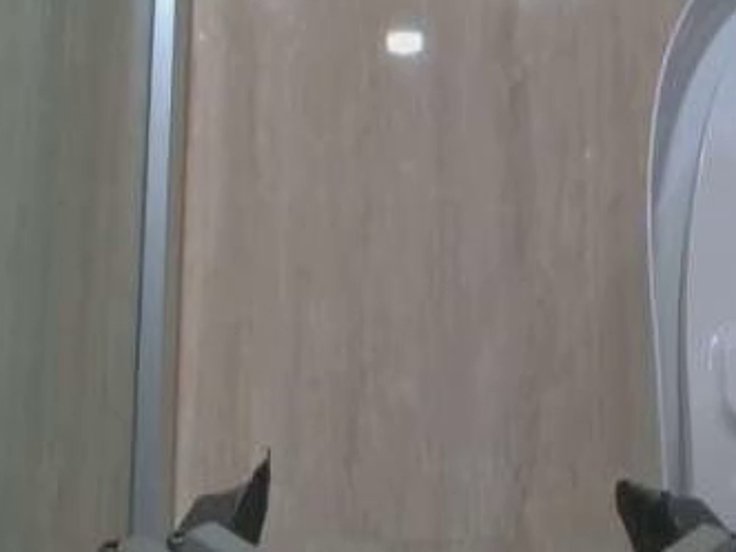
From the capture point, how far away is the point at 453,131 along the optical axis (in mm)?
679

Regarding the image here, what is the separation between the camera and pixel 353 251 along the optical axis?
0.67m

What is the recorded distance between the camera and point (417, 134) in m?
0.68

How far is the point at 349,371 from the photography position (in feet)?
2.16

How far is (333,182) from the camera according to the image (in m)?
0.68
